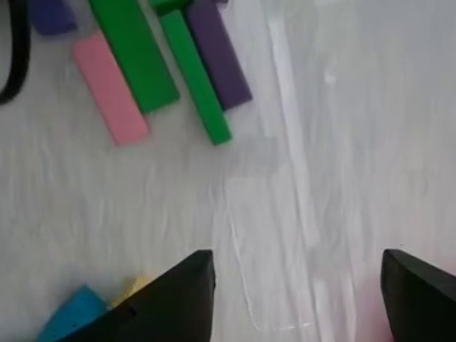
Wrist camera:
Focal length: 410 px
- Suppose the purple block at (205, 24) stays put and the pink block at (94, 56) is blown away from it. Would the pink block at (94, 56) drift to the right in the photo?
A: no
B: yes
- A: no
- To pan the camera from the purple block at (205, 24) toward the pink block at (94, 56), which way should it turn, right or left?
A: left
B: right
- A: left
